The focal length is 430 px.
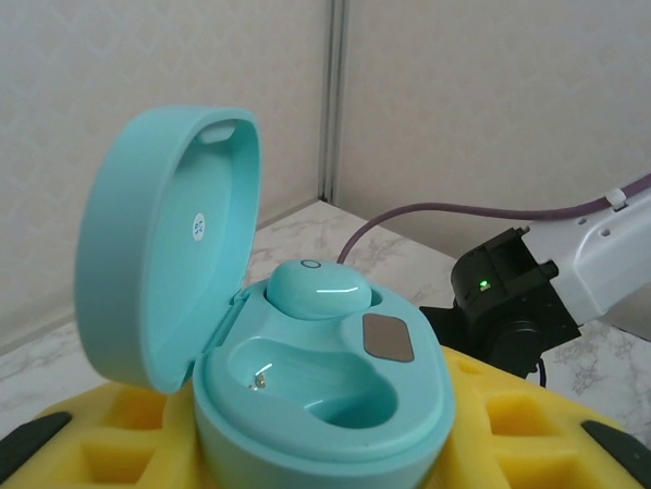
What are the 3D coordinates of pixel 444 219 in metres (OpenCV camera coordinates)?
(0.246, -0.052, 0.879)

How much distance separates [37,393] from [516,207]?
31.03 inches

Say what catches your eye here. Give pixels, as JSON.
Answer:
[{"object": "case", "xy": [323, 416]}]

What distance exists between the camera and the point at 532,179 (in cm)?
73.6

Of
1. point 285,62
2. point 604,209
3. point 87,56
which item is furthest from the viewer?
point 285,62

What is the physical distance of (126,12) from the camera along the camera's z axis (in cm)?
54.2

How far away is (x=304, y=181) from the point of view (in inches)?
38.76

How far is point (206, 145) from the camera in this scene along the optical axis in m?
0.07

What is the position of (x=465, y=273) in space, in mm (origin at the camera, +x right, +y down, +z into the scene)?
(103, 22, 313)

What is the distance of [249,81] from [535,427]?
2.522 feet

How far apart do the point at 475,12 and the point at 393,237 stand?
423 millimetres

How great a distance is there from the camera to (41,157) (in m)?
0.53

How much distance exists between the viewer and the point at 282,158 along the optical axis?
2.935 ft

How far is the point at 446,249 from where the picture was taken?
90.2 cm

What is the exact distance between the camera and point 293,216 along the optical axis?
921 millimetres

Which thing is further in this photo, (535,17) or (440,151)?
(440,151)

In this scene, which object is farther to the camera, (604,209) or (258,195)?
(604,209)

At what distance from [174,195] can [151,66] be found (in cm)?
62.3
